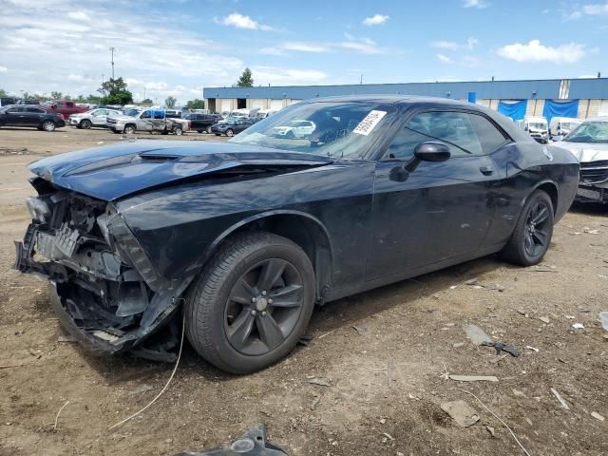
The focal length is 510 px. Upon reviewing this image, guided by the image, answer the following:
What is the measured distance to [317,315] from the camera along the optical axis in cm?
385

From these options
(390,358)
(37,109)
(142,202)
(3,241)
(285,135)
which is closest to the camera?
(142,202)

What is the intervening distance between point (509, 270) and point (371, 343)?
7.78 ft

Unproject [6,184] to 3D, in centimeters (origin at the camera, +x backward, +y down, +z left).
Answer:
(-909, -78, 535)

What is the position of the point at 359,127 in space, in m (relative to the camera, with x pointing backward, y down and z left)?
(-3.67, -0.73, -0.40)

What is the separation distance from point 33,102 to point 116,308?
2182 inches

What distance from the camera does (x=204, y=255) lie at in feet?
8.71

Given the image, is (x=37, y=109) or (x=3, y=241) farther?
(x=37, y=109)

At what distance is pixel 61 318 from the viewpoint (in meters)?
3.17

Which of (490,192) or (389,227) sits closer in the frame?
(389,227)

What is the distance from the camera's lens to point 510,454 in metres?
2.37

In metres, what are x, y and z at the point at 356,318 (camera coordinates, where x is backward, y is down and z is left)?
(-3.82, 0.69, -0.40)

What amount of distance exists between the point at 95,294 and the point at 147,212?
951mm

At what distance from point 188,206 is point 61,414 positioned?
123cm

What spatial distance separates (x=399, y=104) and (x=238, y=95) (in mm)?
73421

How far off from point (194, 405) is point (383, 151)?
203cm

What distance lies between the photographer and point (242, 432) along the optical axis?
2449mm

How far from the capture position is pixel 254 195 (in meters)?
2.84

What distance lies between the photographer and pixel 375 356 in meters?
3.26

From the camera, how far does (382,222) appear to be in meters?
3.43

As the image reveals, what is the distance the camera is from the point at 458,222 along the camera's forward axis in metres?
4.04

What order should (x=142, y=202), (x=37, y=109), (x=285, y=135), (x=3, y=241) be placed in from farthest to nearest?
(x=37, y=109), (x=3, y=241), (x=285, y=135), (x=142, y=202)

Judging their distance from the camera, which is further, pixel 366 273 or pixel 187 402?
pixel 366 273
